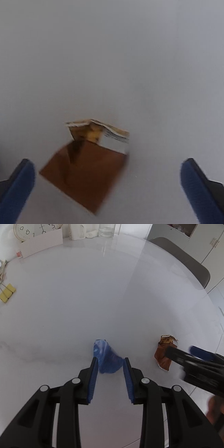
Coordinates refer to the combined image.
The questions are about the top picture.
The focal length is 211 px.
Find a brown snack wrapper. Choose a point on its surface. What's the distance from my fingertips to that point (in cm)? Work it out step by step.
Where the fingertips would meet: at (109, 164), depth ≈ 12.9 cm
Brown snack wrapper: at (87, 174), depth ≈ 13.4 cm
Forward = object depth - fingertip depth = 13.4 - 12.9 = 0.5 cm
Right of the fingertips ≈ -1.4 cm
Down from the fingertips ≈ 0.9 cm
Distance = √(forward² + right² + down²) = √(0.5² + (-1.4)² + 0.9²) = 1.7 cm
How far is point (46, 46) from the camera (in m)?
0.20
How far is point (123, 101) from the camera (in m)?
0.16
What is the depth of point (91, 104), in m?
0.17
